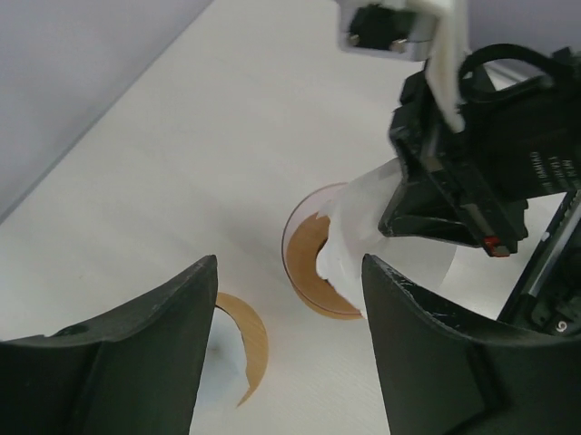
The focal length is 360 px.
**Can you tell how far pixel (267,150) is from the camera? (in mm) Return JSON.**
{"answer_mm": 576}

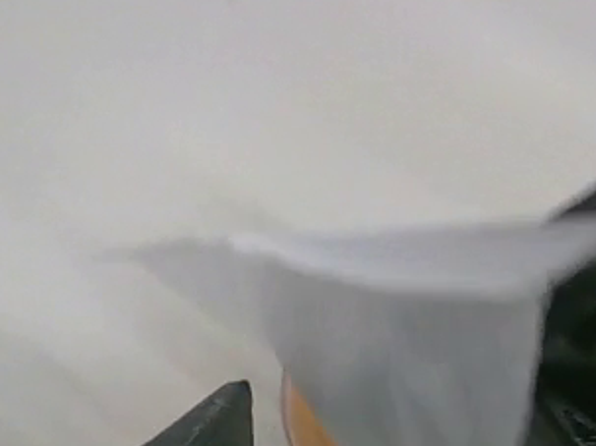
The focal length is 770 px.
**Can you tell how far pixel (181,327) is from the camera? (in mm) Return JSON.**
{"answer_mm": 530}

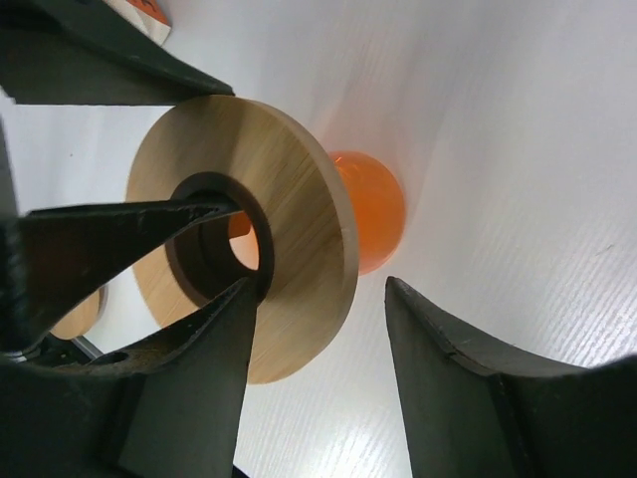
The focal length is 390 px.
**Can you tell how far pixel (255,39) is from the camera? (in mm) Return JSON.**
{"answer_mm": 309}

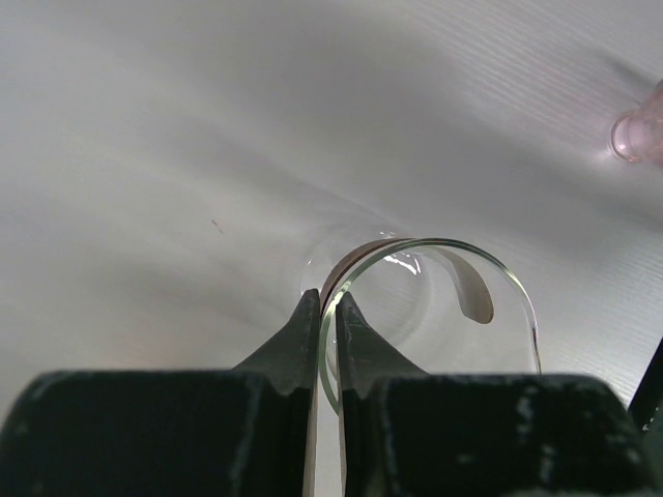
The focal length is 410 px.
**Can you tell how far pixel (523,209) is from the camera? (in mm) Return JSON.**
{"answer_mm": 264}

